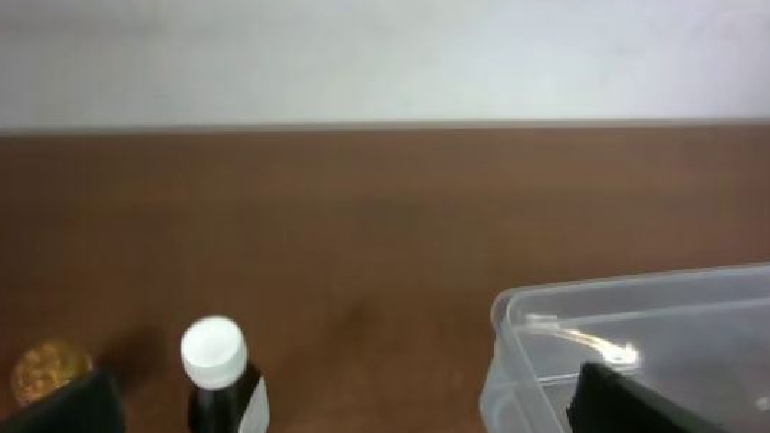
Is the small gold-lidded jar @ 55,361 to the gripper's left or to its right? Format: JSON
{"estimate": "left"}
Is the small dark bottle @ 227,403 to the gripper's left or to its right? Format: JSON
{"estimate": "left"}
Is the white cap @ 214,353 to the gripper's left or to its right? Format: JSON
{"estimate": "left"}
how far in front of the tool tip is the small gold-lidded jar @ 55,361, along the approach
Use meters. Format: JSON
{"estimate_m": 0.142}
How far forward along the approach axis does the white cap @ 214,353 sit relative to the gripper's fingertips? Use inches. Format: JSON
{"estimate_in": 3.9}
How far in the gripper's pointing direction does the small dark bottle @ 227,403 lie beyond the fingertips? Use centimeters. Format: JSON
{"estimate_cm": 10.0}
